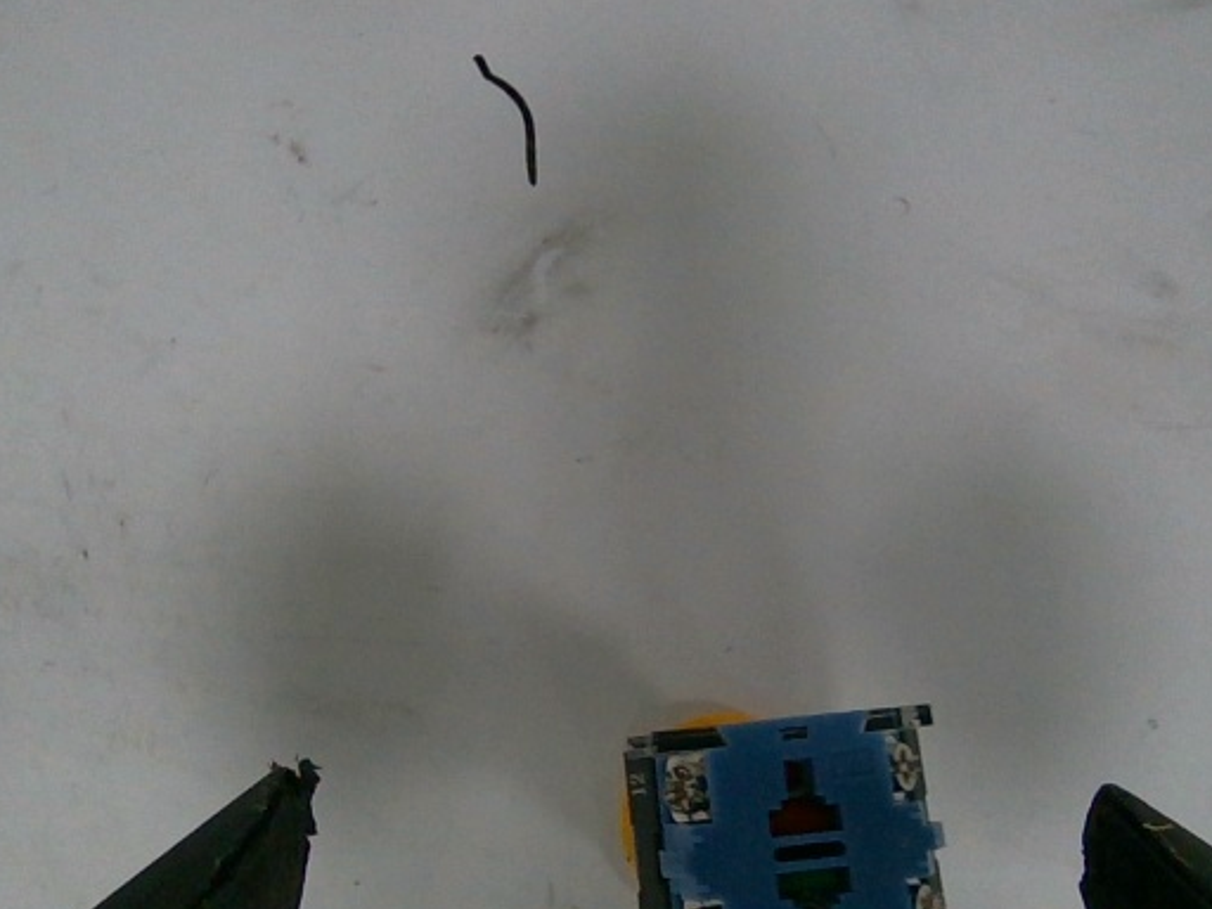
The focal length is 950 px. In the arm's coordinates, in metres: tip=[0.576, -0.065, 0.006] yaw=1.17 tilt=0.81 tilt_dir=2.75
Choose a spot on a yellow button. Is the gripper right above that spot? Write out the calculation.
Yellow button: at (794, 851)
Where the gripper would land: (681, 777)
Gap right in the image ~ 0.013 m
Gap up in the image ~ -0.008 m
Image right, in the arm's axes = (cos(yaw), sin(yaw)) = (cos(1.17), sin(1.17)) = (0.390, 0.921)
Image up, in the arm's axes = (-sin(yaw), cos(yaw)) = (-0.921, 0.390)
Move = gap right * image right + gap up * image up = 0.013 * (0.390, 0.921) + (-0.008) * (-0.921, 0.390) = (0.012, 0.009) m
New position = tip + move = (0.576, -0.065) + (0.012, 0.009) = (0.588, -0.056) m
Distance to move = sqrt(0.012**2 + 0.009**2) = 0.015 m
Lined up (within 0.02 m)? 0.015 < 0.02, so yes
